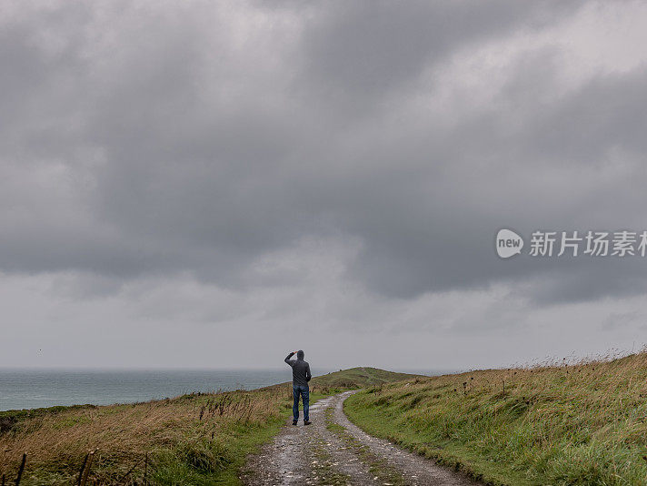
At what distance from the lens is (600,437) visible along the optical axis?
1129 cm

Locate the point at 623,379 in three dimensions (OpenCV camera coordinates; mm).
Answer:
(12005, 5495, 16359)

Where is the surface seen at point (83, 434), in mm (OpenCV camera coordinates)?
(-6594, 5280, 11656)

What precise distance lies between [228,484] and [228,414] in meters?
10.1

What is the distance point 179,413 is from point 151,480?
876 cm

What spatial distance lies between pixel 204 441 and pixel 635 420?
13.0 metres

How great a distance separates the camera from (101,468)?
31.4 ft

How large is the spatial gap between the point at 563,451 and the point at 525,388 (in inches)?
316

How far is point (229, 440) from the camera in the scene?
52.1 feet

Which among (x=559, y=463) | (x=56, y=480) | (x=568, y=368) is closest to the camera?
(x=56, y=480)

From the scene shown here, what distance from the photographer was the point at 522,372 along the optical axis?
24995mm

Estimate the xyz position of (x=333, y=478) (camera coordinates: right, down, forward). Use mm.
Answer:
(262, 6232, 11032)

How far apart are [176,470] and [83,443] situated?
2381 mm

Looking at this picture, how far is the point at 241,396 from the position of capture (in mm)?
38564

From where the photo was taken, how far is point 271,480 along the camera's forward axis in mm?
11209

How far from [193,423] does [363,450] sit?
660cm

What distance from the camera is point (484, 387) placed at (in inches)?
834

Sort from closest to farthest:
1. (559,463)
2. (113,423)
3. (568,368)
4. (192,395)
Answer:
(559,463) → (113,423) → (568,368) → (192,395)

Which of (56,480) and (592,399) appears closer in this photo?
(56,480)

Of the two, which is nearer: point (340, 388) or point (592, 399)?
point (592, 399)

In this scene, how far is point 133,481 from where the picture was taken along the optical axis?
952 centimetres

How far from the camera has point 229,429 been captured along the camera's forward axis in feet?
59.5

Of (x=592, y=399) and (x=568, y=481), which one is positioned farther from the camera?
(x=592, y=399)
